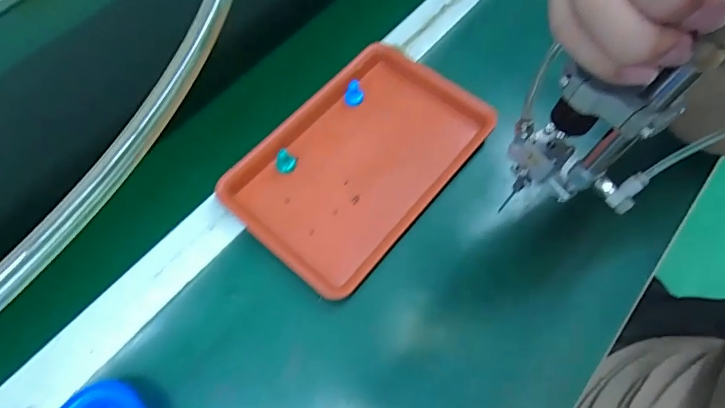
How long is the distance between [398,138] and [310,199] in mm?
109

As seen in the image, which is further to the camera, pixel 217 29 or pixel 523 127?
pixel 523 127

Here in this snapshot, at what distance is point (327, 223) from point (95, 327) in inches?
8.40

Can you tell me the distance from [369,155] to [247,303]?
0.177m

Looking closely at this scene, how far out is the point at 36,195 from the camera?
572 mm

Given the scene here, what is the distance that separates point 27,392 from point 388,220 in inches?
12.49

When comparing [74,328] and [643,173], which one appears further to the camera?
[74,328]

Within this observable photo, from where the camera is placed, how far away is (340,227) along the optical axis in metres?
0.377

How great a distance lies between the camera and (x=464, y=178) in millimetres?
412

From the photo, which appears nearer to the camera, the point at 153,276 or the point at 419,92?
the point at 153,276

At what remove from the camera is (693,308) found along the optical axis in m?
0.472

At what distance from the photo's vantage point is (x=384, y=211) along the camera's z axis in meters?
0.382

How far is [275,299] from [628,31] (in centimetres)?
32.1

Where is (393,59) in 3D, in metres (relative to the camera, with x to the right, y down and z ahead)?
(0.032, -0.152, 0.443)

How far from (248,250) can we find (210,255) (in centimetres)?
3.6

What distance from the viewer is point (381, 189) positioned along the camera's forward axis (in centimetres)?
39.2

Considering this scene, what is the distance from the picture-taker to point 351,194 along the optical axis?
0.391 m

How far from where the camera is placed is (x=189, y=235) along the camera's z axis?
15.01 inches

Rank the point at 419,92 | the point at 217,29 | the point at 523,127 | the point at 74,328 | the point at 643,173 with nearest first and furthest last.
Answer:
the point at 217,29 < the point at 643,173 < the point at 523,127 < the point at 74,328 < the point at 419,92

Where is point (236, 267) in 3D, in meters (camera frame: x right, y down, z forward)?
(-0.109, 0.056, 0.366)

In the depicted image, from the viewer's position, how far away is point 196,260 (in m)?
0.375

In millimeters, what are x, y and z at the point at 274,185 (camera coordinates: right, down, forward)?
(-81, -17, 389)

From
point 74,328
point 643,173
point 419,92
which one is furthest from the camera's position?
point 419,92
